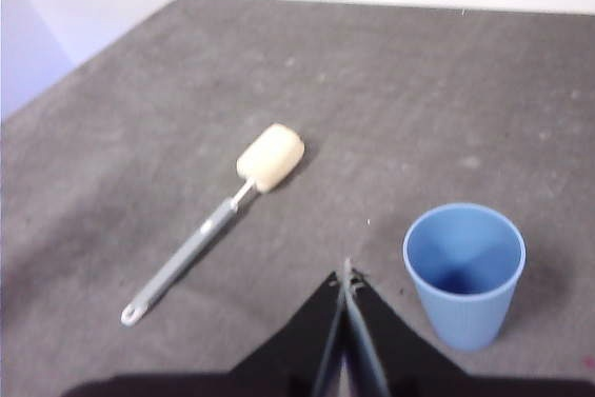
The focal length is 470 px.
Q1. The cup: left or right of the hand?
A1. For alignment with the cup, the direction of travel is right.

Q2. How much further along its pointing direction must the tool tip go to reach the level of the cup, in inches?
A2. In the pointing direction, the distance still to close between the jaws and the cup is 8.9 inches.

